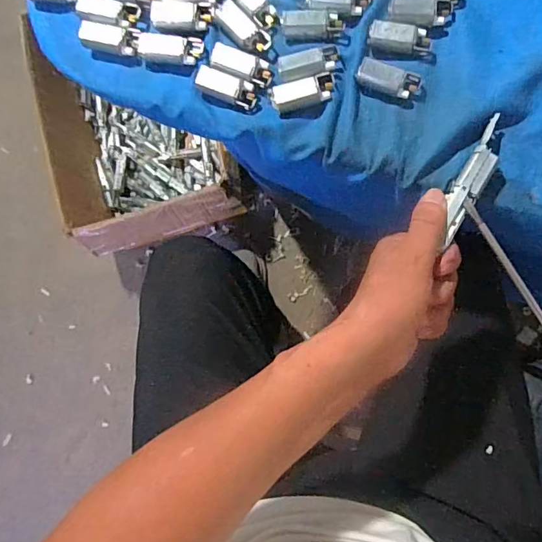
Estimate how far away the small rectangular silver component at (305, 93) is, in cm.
34.7
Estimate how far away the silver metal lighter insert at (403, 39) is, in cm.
34.8
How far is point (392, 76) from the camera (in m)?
0.339
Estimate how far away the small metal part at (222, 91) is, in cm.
35.1
